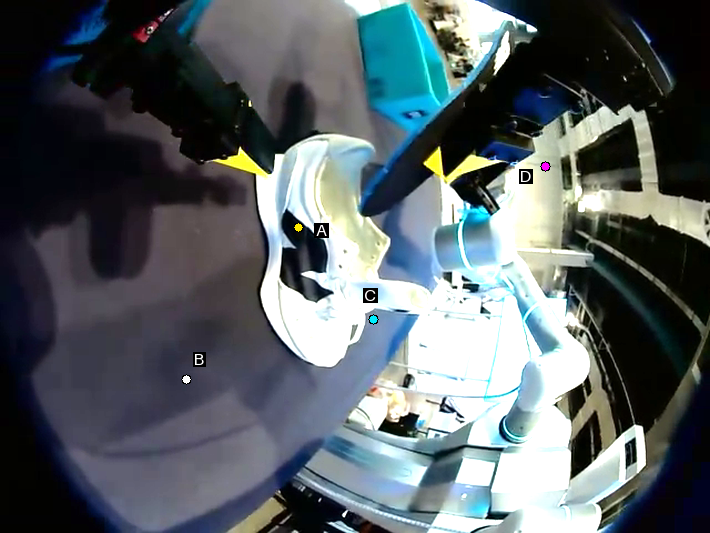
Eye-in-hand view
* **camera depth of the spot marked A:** 9 inches
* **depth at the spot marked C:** 20 inches
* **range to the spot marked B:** 7 inches
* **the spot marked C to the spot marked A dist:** 13 inches
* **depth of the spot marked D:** 182 inches
